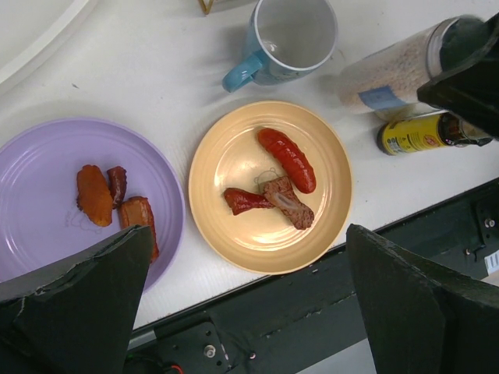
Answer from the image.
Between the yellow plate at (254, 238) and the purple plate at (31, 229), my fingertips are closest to the yellow plate.
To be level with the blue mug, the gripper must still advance 28.2 centimeters.
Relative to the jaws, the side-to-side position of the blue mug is 4.5 centimeters right.
